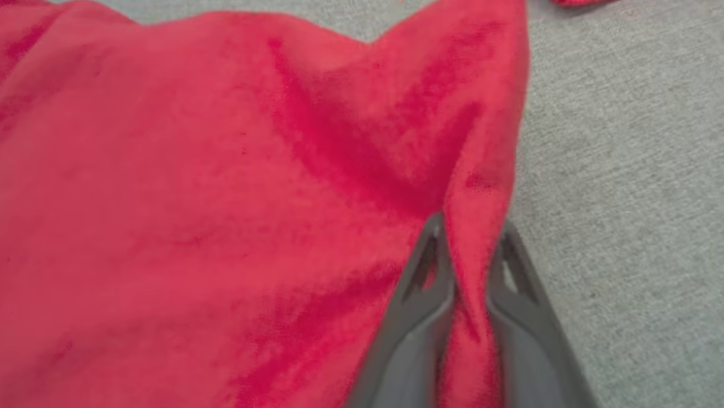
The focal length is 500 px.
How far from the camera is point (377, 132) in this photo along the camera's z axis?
4.18 inches

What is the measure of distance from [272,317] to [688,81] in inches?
5.59

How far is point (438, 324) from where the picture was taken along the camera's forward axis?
0.247 ft

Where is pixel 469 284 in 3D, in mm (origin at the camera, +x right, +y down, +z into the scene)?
(18, 13, 81)

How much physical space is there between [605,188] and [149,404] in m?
0.121

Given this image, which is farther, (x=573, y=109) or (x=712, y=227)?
(x=573, y=109)

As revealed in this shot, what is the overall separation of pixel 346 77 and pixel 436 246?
0.044 m

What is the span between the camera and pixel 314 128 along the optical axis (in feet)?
0.396

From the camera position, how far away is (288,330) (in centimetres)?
11.0

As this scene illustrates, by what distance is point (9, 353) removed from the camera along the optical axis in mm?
116

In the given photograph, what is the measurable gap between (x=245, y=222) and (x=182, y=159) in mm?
24

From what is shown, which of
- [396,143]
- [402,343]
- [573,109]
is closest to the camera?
[402,343]

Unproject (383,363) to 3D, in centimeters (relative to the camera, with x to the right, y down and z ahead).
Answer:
(0.3, 2.1, 6.9)

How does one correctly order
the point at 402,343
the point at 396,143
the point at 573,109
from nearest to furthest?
the point at 402,343, the point at 396,143, the point at 573,109

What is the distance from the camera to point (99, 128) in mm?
135

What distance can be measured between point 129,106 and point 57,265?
1.60 inches

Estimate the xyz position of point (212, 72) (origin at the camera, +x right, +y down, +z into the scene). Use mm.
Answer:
(-37, -33, 132)

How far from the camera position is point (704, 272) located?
11.4 centimetres

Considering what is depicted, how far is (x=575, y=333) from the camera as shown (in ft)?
0.380

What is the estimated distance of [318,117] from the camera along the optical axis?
11.9 cm

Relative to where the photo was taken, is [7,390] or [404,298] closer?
[404,298]

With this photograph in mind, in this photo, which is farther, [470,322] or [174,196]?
[174,196]

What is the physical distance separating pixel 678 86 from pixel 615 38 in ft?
0.092
